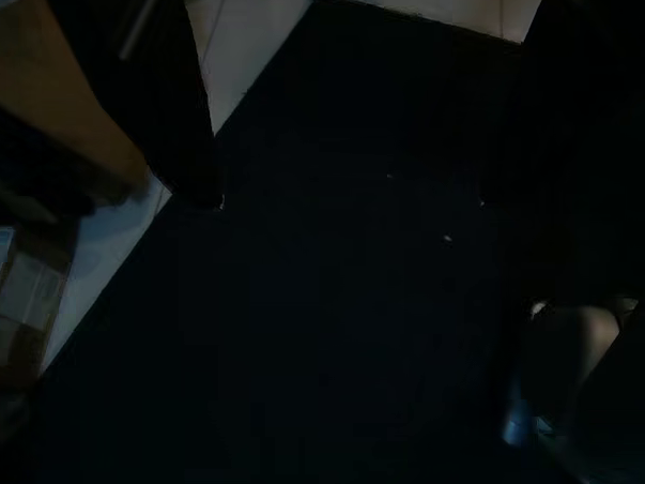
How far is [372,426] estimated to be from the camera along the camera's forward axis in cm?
34.4

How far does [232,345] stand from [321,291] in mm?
91

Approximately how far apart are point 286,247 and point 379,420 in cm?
17.3

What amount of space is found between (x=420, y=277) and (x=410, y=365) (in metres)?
0.078

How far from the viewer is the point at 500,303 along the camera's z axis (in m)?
0.376

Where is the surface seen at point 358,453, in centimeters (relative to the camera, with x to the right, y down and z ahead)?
(2.8, 16.4, 33.7)

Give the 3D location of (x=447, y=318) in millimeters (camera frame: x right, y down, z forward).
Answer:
(107, 65, 373)

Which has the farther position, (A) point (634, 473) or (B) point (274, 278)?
(B) point (274, 278)

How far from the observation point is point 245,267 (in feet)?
1.349

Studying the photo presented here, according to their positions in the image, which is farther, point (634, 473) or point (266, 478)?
point (266, 478)

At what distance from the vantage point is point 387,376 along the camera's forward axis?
14.07 inches

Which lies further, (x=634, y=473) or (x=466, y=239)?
(x=466, y=239)

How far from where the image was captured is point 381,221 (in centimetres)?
41.3

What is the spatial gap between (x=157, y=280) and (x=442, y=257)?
10.59 inches

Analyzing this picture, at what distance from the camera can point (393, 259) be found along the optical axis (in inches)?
15.57

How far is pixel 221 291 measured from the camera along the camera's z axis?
1.321 ft

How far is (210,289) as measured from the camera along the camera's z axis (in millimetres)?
405

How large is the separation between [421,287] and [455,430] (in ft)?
0.387

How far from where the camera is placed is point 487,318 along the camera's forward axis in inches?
14.50

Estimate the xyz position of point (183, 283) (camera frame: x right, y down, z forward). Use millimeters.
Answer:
(-131, 39, 406)

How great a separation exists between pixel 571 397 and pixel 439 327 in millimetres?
155
